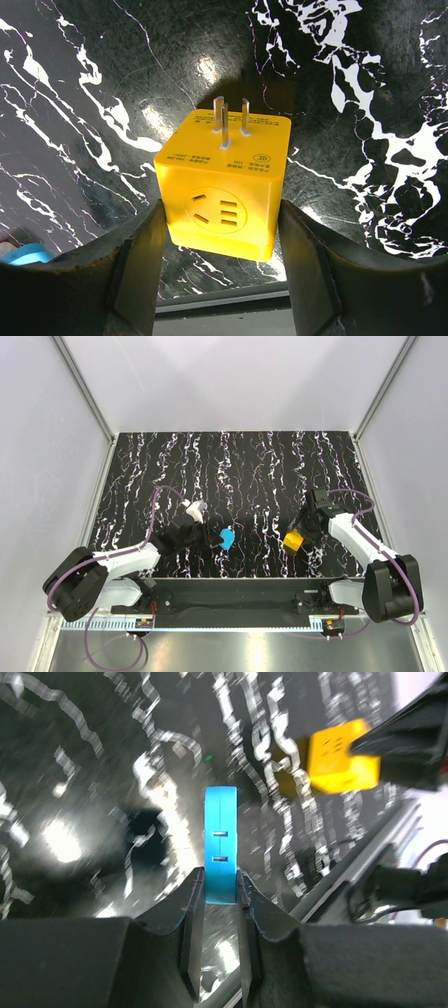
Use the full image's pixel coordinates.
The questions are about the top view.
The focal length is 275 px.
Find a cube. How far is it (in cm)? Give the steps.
Location: (224, 189)
Edges: (154, 165), (283, 184)
Span in pixels = √((283 − 154)² + (184 − 165)²) = 130 px
Physical span ≈ 5.7 cm
Distance = focal length × physical span / span in pixels = 275 × 5.7 / 130 = 12.1 cm
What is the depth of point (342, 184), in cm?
17.5
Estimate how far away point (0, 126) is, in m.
0.222
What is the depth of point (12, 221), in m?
0.315
